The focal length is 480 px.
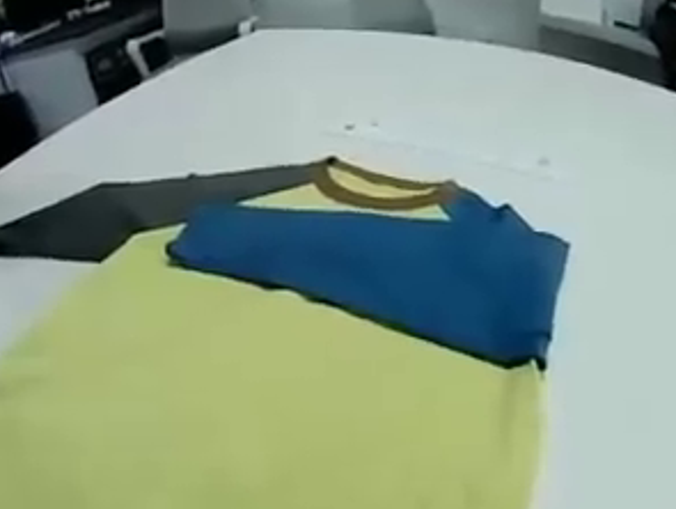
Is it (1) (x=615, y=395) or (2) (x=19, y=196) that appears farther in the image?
(2) (x=19, y=196)

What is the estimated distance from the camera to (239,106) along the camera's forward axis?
25.96 inches

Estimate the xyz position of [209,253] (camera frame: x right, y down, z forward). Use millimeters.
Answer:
(-100, -2, 369)

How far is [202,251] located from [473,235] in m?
0.215

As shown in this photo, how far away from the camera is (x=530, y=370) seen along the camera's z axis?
0.894 feet

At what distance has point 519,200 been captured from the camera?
17.00 inches

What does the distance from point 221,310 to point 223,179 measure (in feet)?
0.632

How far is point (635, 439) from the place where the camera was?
232 millimetres

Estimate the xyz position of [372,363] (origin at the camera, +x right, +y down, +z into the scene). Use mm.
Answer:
(21, 64, 284)

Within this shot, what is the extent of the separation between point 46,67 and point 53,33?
38.4 cm

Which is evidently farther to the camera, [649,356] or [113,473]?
[649,356]

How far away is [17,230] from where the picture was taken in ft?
1.395

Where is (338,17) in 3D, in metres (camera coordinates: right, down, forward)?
(0.052, -1.244, 2.323)

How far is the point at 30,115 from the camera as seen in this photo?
209.4 cm

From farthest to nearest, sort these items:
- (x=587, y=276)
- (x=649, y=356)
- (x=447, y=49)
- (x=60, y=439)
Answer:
(x=447, y=49) → (x=587, y=276) → (x=649, y=356) → (x=60, y=439)

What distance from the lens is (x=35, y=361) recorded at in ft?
0.945

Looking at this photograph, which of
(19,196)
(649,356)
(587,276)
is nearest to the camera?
(649,356)

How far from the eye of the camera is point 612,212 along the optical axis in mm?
422

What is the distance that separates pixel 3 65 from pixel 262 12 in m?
1.412

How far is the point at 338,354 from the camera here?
0.951 feet

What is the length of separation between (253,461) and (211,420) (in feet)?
0.122

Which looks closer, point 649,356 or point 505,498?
point 505,498

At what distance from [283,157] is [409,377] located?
312mm
